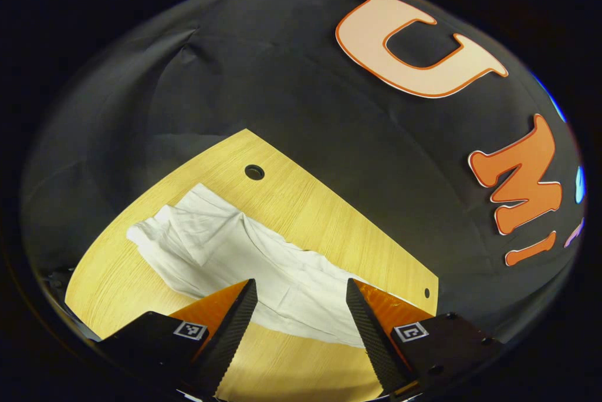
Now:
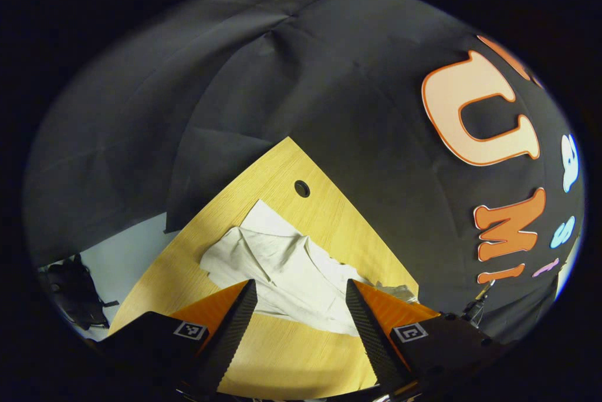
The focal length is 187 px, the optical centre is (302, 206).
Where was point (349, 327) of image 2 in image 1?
hidden
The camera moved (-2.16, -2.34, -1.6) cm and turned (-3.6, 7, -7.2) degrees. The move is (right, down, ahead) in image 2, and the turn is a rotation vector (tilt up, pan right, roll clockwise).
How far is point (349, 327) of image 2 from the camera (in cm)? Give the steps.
Same point in image 1: hidden, so can't triangulate
Estimated depth ≈ 30.4 cm
